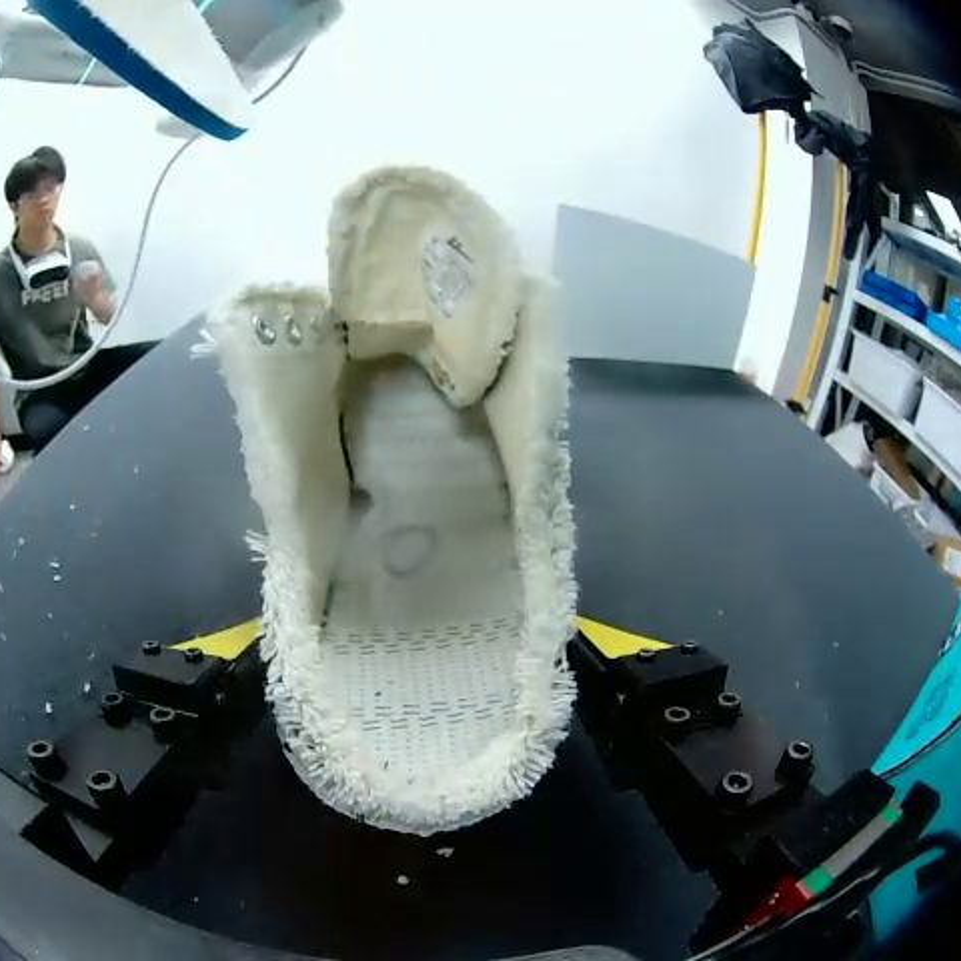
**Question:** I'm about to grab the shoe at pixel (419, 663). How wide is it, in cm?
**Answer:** I'd say 7.8 centimetres.

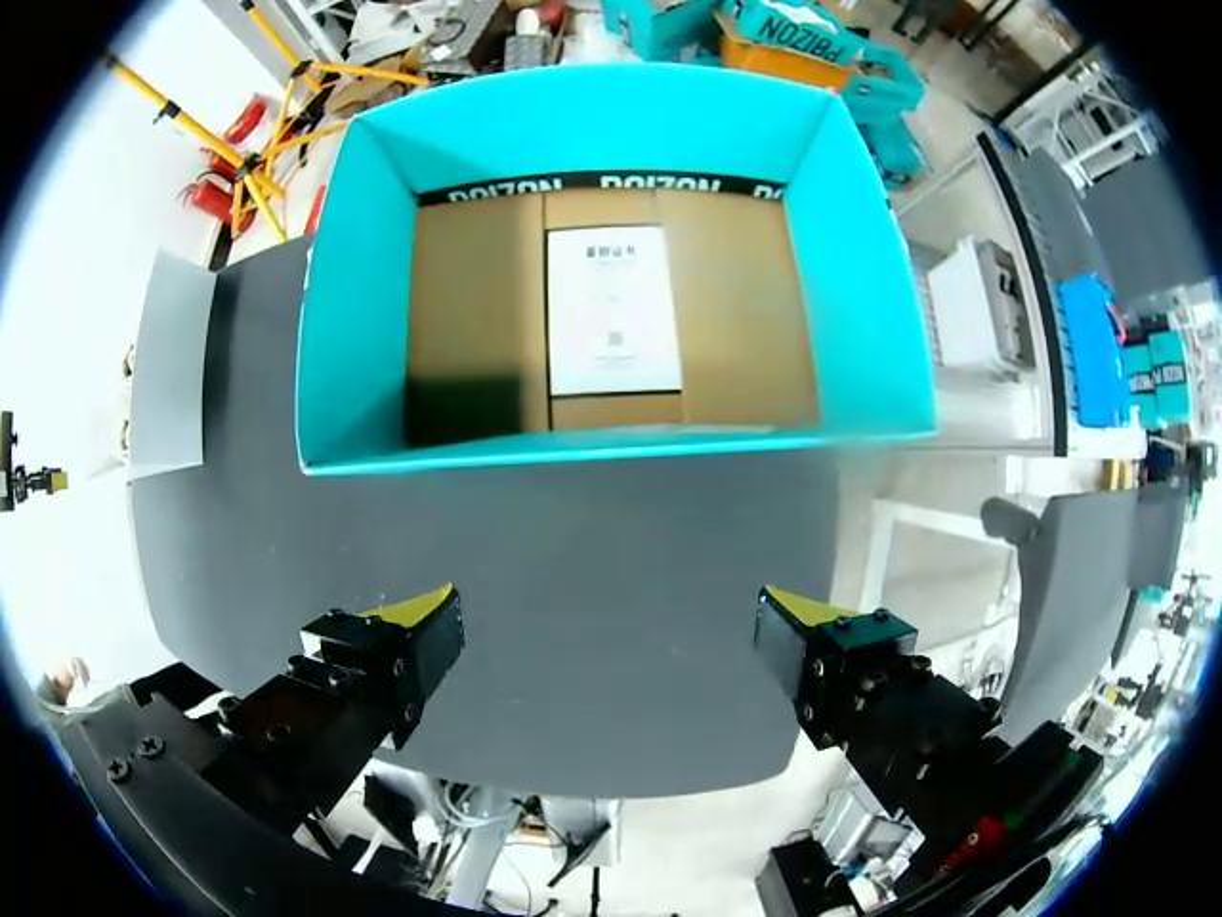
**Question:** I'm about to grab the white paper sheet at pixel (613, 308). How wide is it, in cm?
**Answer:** I'd say 11.4 centimetres.

